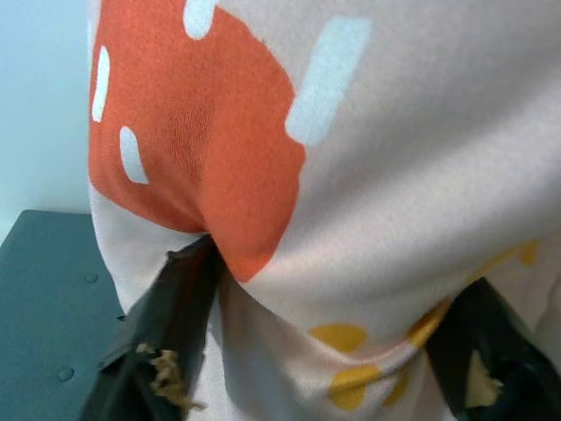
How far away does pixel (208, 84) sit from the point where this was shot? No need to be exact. 6 cm.
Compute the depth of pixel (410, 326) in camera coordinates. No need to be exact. 7 cm.
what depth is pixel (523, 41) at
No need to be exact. 8 cm.
